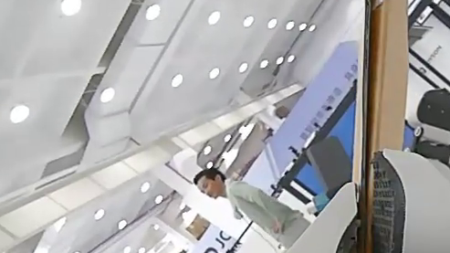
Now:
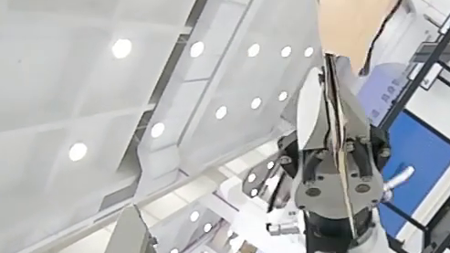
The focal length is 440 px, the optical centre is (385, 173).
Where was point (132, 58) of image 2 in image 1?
[82, 17]
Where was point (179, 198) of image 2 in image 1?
[128, 168]
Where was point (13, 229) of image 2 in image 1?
out of view
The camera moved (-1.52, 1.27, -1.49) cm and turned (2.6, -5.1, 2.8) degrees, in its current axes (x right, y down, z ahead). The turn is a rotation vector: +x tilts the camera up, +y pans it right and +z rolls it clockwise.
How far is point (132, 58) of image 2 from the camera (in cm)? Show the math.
Match in image 1: (82, 17)
Lens distortion: too large to triangulate
Estimated depth ≈ 444.4 cm
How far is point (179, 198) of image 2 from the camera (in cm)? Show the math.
Match in image 1: (128, 168)
Lens distortion: small
Without the rotation = (128, 168) rotated by (-2.6, 5.1, -2.8) degrees = (178, 199)
Shift in x = 178 - 179 = -1 px, too small to triangulate
Estimated depth ≈ 569.8 cm
